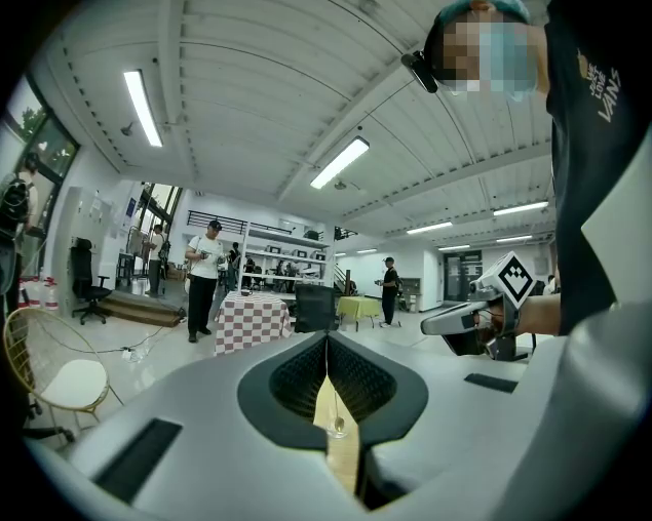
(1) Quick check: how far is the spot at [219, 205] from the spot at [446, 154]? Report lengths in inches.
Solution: 285.4 inches
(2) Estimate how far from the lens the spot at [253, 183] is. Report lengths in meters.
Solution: 3.088 meters
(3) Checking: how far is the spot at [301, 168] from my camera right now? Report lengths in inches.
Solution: 89.5 inches
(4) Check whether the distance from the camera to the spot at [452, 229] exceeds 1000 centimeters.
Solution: No
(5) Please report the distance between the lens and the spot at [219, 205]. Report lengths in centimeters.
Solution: 540.5 centimeters
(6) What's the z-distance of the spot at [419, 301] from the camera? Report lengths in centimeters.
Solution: 507.6 centimeters
